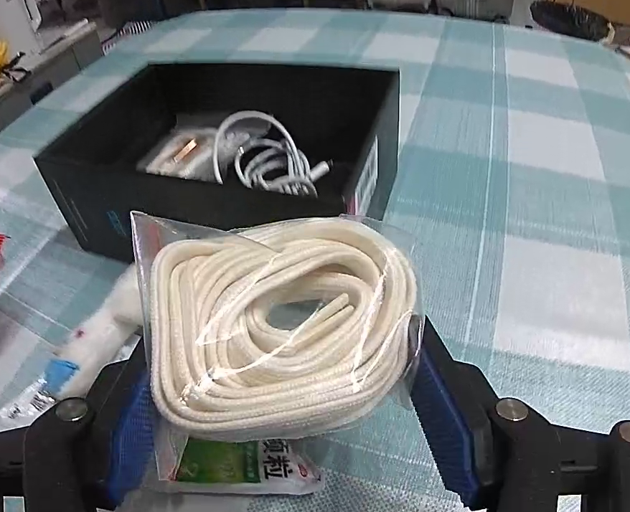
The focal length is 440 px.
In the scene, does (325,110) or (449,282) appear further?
(325,110)

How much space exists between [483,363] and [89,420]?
6.50 inches

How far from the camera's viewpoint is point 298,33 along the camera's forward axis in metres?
0.481

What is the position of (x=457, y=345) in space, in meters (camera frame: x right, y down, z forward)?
(0.066, 0.042, 0.194)

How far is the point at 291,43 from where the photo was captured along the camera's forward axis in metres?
0.456

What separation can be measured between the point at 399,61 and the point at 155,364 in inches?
15.51

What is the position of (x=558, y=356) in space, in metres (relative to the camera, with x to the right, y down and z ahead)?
(0.115, 0.049, 0.183)

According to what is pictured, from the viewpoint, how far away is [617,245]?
22.1cm

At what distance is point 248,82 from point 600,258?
0.791ft

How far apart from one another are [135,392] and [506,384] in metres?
0.156

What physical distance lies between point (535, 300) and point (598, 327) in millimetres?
38

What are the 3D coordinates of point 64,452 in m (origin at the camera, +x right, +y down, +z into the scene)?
(-0.043, 0.036, 0.063)

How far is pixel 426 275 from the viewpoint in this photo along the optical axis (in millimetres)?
223

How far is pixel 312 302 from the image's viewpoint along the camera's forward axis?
0.388ft

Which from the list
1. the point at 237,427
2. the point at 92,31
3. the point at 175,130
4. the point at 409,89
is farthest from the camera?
the point at 92,31

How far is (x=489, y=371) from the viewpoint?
183 mm

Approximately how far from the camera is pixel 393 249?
0.124m

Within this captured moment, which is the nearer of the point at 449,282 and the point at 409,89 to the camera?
the point at 449,282

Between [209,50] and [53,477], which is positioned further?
[209,50]

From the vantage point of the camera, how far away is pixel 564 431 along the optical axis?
0.249 ft

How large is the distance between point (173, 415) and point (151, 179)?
0.117 meters

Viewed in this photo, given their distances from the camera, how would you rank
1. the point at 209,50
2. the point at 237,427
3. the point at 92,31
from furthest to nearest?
the point at 92,31, the point at 209,50, the point at 237,427

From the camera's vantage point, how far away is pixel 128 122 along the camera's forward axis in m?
0.264
